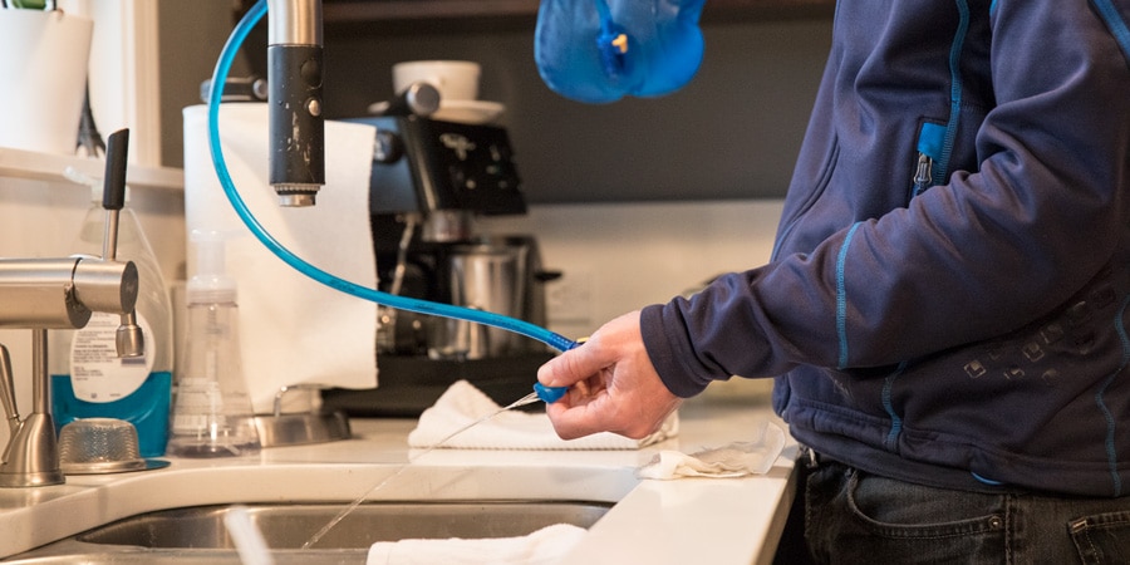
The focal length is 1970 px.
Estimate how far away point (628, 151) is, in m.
2.374
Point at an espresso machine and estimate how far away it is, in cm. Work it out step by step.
Pixel: (448, 266)
Edge pixels: (433, 402), (443, 121)
Size in the image = sqrt((443 - 433)^2 + (402 - 121)^2) = 281 px
Physical size ≈ 29.4 cm
Distance = focal length * physical size / size in the image = 1970 * 29.4 / 281 = 206.1 cm
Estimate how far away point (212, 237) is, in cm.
175.5
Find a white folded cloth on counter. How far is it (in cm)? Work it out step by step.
Pixel: (509, 426)
Edge pixels: (421, 418), (674, 436)
Size in the image = sqrt((674 - 421)^2 + (436 - 418)^2) = 254 px
Physical size ≈ 22.7 cm
Distance = focal length * physical size / size in the image = 1970 * 22.7 / 254 = 176.1 cm
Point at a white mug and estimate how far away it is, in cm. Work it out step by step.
Pixel: (440, 77)
Edge pixels: (393, 72), (477, 82)
Size in the image = sqrt((477 - 393)^2 + (82 - 72)^2) = 85 px
Physical size ≈ 9.4 cm
Distance = focal length * physical size / size in the image = 1970 * 9.4 / 85 = 217.9 cm
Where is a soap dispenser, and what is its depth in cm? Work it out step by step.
Pixel: (98, 350)
Edge pixels: (101, 180), (143, 456)
Size in the image = sqrt((143 - 101)^2 + (456 - 180)^2) = 279 px
Physical size ≈ 24.2 cm
Distance = focal length * physical size / size in the image = 1970 * 24.2 / 279 = 170.9 cm
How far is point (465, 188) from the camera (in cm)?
206.5
